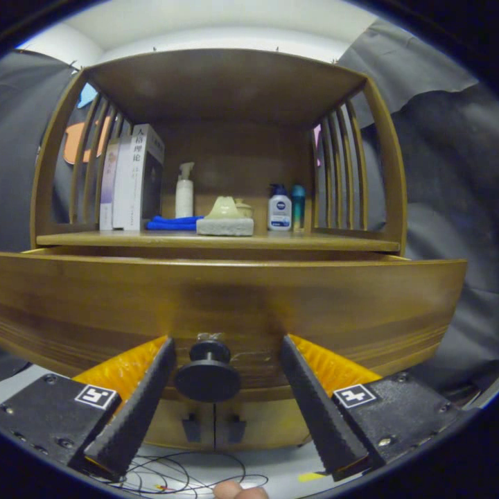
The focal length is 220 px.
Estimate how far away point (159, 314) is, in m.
0.14
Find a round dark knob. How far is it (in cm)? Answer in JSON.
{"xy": [206, 378], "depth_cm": 9.9}
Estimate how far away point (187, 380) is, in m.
0.10
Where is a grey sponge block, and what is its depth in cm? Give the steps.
Location: (209, 226)
Edges: (196, 226), (253, 226)
Span in pixels = 253 − 196 = 57 px
Physical span ≈ 7.1 cm
Depth = focal length × physical span / span in pixels = 220 × 7.1 / 57 = 27.4 cm
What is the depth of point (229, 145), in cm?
55.8
